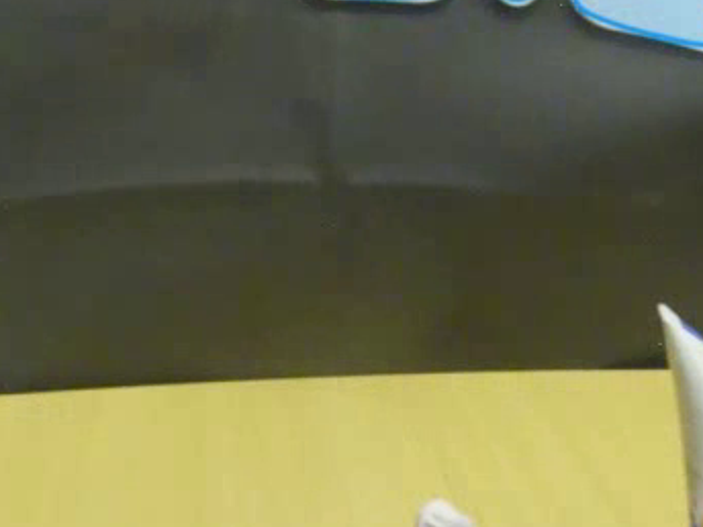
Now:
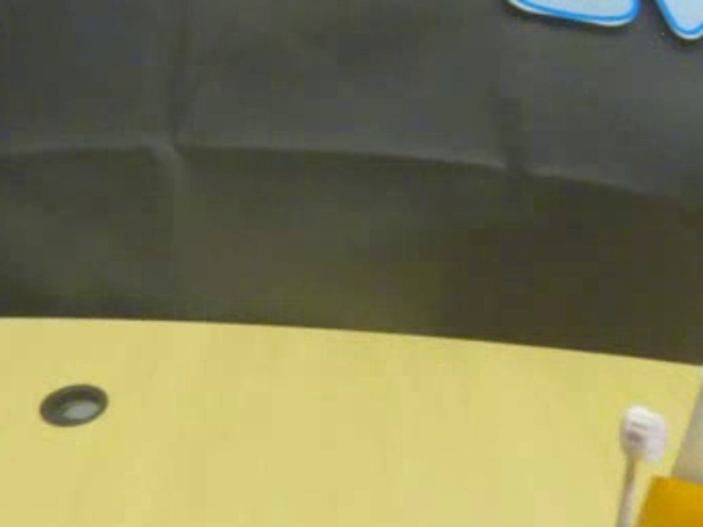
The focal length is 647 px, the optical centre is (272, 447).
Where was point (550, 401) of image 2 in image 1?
[399, 434]
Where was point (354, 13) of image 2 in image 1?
[134, 33]
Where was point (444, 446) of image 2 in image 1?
[276, 503]
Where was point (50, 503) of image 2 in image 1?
out of view
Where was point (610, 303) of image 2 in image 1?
[458, 315]
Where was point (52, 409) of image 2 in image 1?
out of view
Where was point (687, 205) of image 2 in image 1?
[534, 196]
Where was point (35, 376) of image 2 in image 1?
out of view
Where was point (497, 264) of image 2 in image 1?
[324, 289]
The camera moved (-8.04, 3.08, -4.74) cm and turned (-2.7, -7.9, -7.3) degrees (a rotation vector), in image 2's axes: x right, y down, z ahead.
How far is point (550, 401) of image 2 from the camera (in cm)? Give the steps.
Same point in image 1: (399, 434)
Lens distortion: too large to triangulate
Depth by eye ≈ 59.6 cm
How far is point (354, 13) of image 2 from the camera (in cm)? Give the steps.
Same point in image 1: (134, 33)
Lens distortion: too large to triangulate
Depth by eye ≈ 46.8 cm
